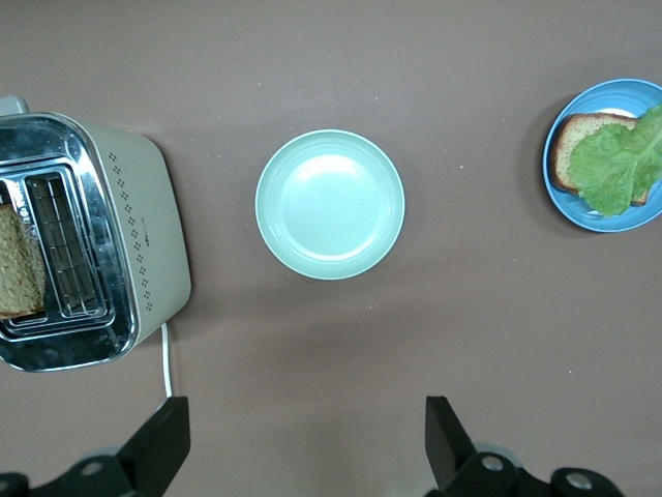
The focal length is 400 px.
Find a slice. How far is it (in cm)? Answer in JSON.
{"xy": [577, 126], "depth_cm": 52.3}
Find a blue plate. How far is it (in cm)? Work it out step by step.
Pixel: (329, 197)
Endpoints: (329, 129), (329, 279)
Size in pixels = 279 - 129 = 150 px
True size ≈ 20.0 cm
Distance = focal length × true size / size in pixels = 400 × 20.0 / 150 = 53.3 cm
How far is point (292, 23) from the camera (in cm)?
51.8
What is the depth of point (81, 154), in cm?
36.7
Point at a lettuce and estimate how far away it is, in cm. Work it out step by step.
Pixel: (614, 168)
Endpoints: (609, 125), (636, 196)
Size in pixels = √((636 - 609)² + (196 - 125)²) = 76 px
True size ≈ 10.2 cm
Distance = focal length × true size / size in pixels = 400 × 10.2 / 76 = 53.7 cm
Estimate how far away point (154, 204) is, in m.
0.473
